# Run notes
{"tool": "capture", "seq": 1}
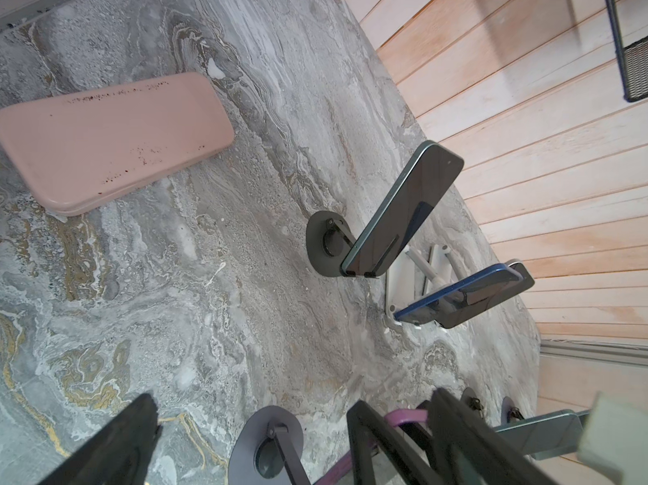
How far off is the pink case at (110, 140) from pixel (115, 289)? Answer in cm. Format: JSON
{"answer_cm": 11}
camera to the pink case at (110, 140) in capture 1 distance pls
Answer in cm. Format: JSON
{"answer_cm": 19}
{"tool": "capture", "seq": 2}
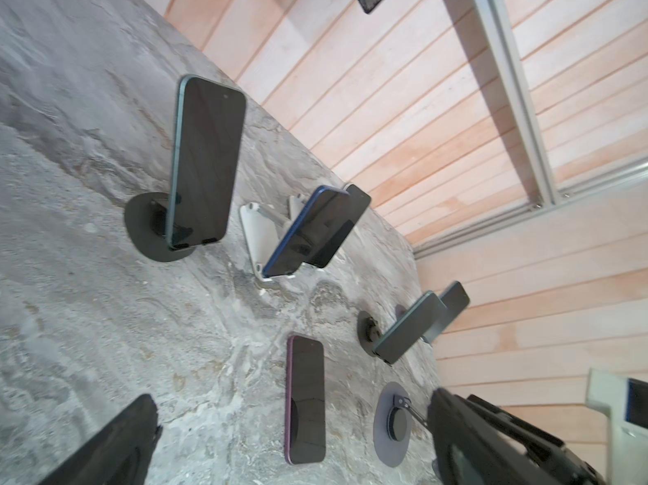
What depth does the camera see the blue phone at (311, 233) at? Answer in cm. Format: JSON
{"answer_cm": 38}
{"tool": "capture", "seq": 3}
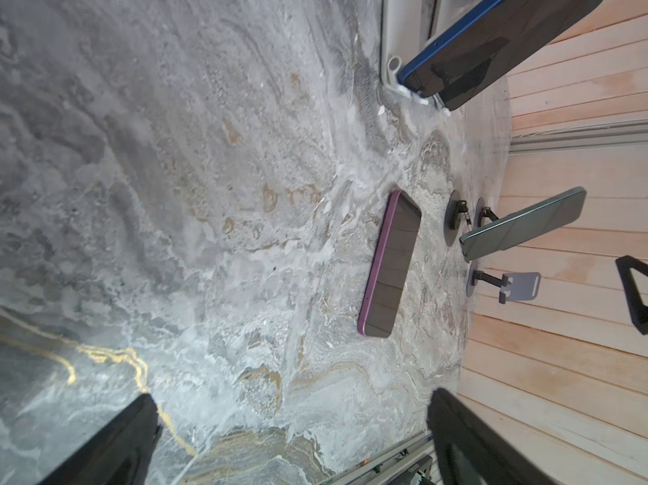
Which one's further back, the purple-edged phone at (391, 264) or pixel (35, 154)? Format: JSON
{"answer": "purple-edged phone at (391, 264)"}
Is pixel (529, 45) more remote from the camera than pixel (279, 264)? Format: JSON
{"answer": true}
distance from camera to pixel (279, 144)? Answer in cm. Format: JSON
{"answer_cm": 18}
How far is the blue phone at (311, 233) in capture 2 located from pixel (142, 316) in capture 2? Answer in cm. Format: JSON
{"answer_cm": 22}
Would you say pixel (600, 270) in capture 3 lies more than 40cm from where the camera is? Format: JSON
{"answer": true}
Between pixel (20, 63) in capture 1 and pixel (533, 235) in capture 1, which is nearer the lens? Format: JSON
{"answer": "pixel (20, 63) in capture 1"}
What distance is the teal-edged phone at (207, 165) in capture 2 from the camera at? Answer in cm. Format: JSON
{"answer_cm": 25}
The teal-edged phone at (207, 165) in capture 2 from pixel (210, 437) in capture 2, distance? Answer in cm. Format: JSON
{"answer_cm": 26}
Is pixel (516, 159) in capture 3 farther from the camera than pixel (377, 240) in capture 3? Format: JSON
{"answer": true}
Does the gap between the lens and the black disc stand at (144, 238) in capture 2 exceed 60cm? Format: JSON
{"answer": false}
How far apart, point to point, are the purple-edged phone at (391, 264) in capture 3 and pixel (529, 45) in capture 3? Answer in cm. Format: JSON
{"answer_cm": 25}
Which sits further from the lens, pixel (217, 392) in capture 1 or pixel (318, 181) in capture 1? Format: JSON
{"answer": "pixel (318, 181) in capture 1"}
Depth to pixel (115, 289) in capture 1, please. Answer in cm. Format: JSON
{"answer_cm": 20}
